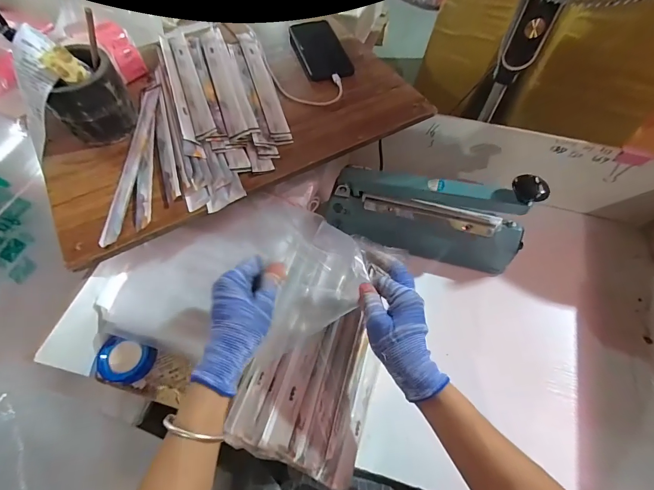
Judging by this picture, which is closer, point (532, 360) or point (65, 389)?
point (532, 360)

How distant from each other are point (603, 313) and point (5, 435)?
0.74 m

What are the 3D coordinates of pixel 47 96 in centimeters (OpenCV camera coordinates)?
(-34.8, -18.4, 41.5)

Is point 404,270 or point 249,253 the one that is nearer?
point 404,270

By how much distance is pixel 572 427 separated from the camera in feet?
1.45

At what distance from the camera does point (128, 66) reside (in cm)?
54.3

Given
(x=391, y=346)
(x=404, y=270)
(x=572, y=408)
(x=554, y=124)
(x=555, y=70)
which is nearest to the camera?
(x=391, y=346)

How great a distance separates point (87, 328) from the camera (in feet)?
1.42

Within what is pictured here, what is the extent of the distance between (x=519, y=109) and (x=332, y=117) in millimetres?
1082

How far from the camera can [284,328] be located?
0.45 m

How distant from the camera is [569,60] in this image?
1.06 m

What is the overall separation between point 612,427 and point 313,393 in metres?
0.41

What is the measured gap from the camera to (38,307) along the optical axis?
651mm

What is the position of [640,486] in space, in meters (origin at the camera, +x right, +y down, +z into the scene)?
(0.400, 0.309, 0.425)

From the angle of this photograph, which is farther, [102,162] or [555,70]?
[555,70]

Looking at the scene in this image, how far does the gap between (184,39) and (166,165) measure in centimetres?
30.1

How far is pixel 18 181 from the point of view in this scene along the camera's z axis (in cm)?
76.5

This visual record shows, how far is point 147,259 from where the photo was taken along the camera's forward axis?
46.3 centimetres

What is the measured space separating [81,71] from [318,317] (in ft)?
1.43

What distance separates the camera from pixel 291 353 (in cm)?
43.2

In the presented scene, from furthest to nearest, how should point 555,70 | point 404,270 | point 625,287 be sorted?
1. point 555,70
2. point 625,287
3. point 404,270

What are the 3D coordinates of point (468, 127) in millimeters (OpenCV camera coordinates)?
(238, -197, 559)

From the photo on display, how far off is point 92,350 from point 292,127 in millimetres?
420
